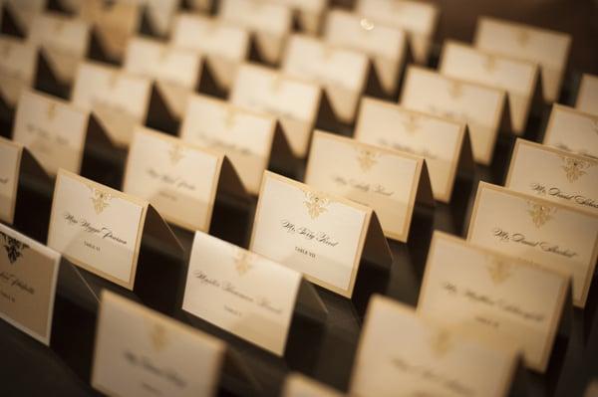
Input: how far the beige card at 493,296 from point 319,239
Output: 117mm
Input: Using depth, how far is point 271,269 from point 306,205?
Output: 68mm
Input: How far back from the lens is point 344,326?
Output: 553mm
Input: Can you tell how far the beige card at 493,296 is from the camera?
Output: 509mm
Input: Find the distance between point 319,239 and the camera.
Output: 563mm
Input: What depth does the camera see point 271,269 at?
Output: 512mm
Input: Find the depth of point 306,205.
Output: 565mm
